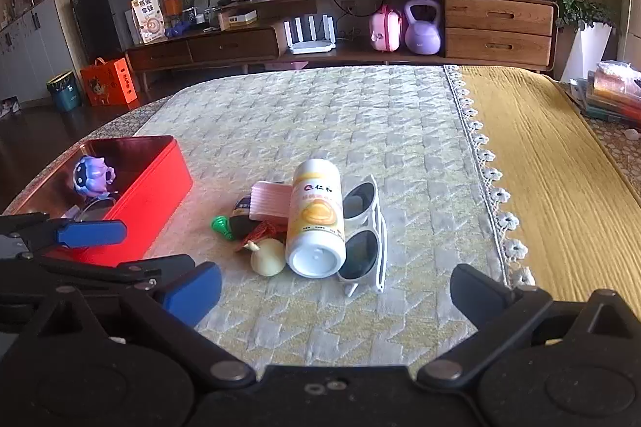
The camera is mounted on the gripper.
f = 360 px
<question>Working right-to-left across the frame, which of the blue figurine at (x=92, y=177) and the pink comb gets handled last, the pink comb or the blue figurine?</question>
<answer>The blue figurine</answer>
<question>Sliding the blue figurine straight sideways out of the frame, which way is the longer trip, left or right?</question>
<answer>Right</answer>
